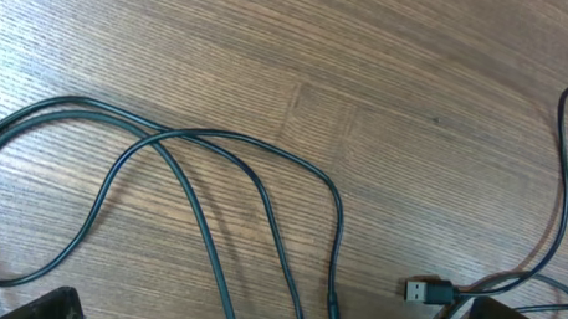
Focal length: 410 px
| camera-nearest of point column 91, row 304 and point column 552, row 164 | point column 91, row 304 |
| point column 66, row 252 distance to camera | 199 mm |
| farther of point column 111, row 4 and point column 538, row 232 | point column 538, row 232 |
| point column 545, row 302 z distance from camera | 273 mm |
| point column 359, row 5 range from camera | 242 mm |
